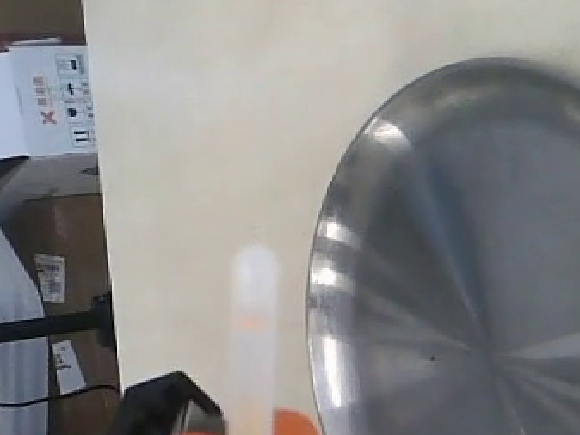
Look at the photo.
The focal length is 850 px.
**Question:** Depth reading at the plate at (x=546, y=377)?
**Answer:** 35.6 centimeters

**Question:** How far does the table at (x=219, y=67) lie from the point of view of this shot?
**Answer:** 60.5 centimeters

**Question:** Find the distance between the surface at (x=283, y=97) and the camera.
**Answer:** 52.9 centimeters

